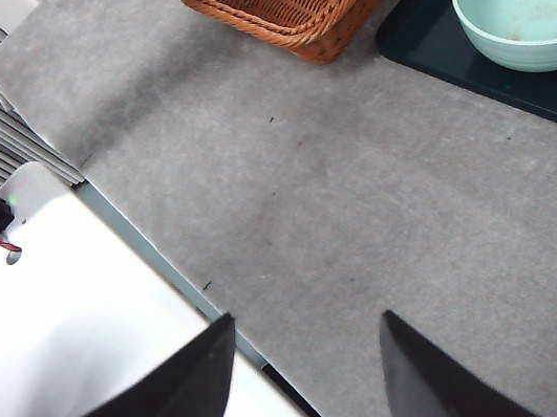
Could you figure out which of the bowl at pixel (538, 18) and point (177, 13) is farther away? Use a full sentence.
For the bowl at pixel (538, 18) versus point (177, 13), the deeper object is point (177, 13).
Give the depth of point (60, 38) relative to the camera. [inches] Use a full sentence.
The depth of point (60, 38) is 25.3 inches.
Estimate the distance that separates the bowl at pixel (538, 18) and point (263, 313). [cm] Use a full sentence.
A string stretched from the bowl at pixel (538, 18) to point (263, 313) would measure 30.3 centimetres.
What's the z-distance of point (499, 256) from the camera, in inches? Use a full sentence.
The distance from the camera to point (499, 256) is 11.6 inches.
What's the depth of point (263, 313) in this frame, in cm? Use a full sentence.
Point (263, 313) lies at roughly 34.6 centimetres from the camera.
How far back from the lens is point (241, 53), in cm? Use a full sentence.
Point (241, 53) has a depth from the camera of 48.1 centimetres.
